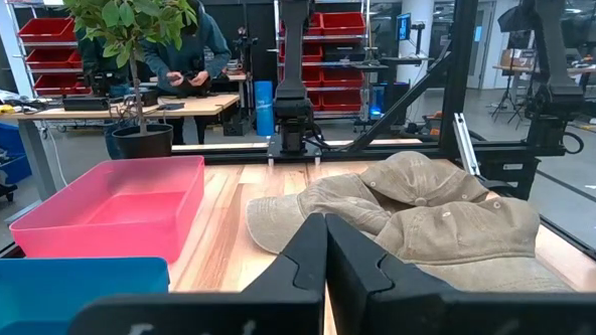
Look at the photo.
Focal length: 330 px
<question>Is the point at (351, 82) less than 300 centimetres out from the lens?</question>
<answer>no</answer>
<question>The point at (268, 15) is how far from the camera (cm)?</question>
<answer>approx. 483.7 centimetres</answer>
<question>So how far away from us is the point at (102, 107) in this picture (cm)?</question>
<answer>approx. 212.6 centimetres</answer>
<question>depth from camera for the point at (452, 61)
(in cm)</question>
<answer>approx. 71.0 centimetres</answer>
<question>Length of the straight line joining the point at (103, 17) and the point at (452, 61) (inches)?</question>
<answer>approx. 27.3 inches</answer>
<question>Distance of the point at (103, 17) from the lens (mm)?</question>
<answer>approx. 573 millimetres</answer>
